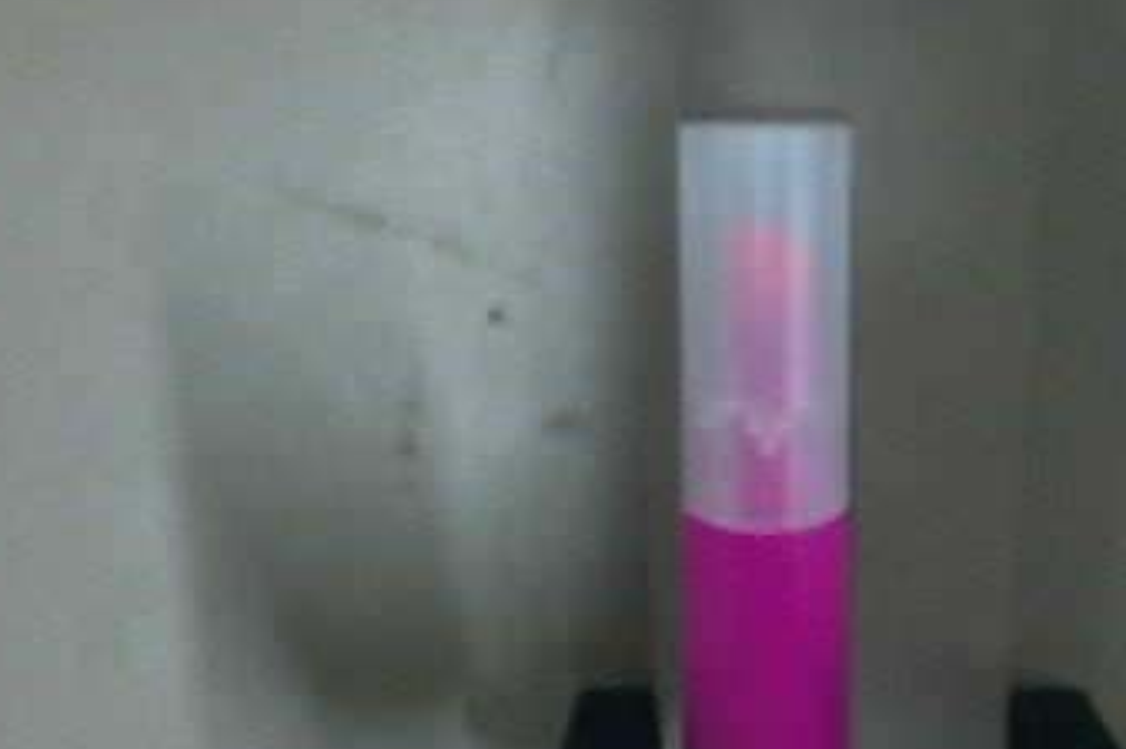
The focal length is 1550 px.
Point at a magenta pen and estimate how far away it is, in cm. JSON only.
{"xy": [763, 188], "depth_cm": 13.2}
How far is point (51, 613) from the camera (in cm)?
15.1
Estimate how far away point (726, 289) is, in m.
0.13
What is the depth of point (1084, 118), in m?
0.15
